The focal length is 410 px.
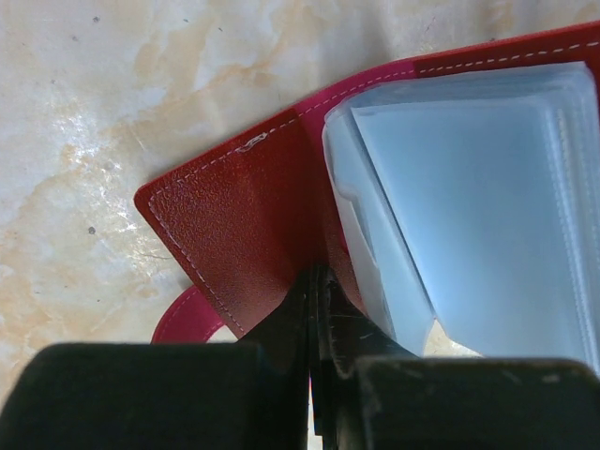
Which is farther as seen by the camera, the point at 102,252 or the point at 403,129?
the point at 102,252

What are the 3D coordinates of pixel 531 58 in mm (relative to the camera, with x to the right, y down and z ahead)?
(48, -34, 81)

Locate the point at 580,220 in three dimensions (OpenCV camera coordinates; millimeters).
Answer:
(55, -1, 77)

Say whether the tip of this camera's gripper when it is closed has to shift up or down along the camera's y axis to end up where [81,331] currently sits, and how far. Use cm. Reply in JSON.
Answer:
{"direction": "down", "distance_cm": 2.1}

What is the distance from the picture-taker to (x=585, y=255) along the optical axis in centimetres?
8.0

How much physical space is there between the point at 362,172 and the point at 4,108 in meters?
0.10

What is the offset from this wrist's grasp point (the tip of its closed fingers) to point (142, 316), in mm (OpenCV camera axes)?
(-66, 15, 6)

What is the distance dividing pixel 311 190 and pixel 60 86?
0.261 ft

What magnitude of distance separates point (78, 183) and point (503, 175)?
0.402 feet

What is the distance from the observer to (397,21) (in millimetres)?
118

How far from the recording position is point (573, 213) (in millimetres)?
76

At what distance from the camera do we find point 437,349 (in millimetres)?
175

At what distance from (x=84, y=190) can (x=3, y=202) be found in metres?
0.03

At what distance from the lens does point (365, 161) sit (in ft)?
0.38

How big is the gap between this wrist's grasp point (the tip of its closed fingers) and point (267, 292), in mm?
19

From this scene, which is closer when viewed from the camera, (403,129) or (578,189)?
(578,189)

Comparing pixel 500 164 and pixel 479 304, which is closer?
pixel 500 164

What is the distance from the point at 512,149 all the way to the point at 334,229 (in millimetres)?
72

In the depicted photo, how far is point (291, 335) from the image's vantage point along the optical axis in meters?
0.09

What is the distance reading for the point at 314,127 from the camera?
0.413 ft

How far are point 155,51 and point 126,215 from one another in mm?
53

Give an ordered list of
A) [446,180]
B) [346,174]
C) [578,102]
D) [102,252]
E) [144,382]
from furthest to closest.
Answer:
[102,252] > [346,174] > [446,180] > [578,102] > [144,382]

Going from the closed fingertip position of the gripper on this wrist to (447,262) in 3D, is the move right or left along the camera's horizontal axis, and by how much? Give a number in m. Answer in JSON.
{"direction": "right", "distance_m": 0.035}

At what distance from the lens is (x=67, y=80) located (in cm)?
11.7

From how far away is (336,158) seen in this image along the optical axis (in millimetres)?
119

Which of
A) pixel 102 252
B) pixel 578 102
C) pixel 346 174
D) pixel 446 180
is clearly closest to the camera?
pixel 578 102

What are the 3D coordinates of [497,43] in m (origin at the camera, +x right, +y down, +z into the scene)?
(0.043, -0.039, 0.085)
